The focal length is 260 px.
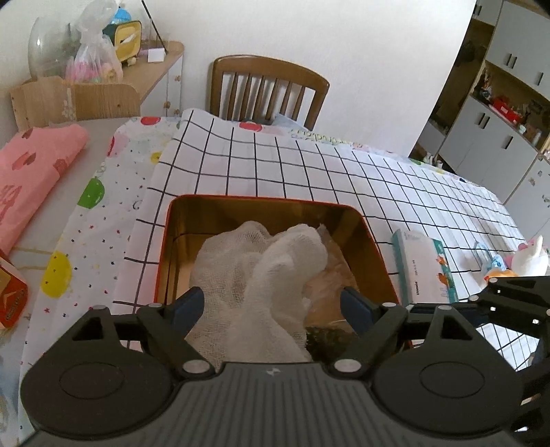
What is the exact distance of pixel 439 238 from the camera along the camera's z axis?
35.7 cm

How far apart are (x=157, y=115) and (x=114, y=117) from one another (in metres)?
0.207

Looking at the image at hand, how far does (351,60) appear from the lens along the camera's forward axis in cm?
90.4

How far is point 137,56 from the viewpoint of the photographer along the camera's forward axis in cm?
61.5

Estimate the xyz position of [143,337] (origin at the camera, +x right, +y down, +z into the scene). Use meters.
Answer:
(-0.048, 0.040, 0.081)

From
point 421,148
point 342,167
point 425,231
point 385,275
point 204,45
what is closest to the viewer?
point 385,275

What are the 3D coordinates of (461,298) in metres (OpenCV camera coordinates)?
(0.264, 0.098, 0.280)

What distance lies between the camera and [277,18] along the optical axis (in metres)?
0.744

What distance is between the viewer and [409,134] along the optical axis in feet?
4.023

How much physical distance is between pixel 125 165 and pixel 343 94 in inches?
40.89

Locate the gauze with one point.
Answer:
(261, 271)

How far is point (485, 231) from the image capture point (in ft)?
1.372

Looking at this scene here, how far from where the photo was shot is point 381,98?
1056mm

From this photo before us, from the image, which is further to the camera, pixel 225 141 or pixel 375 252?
pixel 225 141

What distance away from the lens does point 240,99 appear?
96.4 centimetres

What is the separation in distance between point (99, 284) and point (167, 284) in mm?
83

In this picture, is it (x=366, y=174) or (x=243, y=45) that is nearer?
(x=366, y=174)

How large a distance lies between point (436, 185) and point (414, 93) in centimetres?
89.3
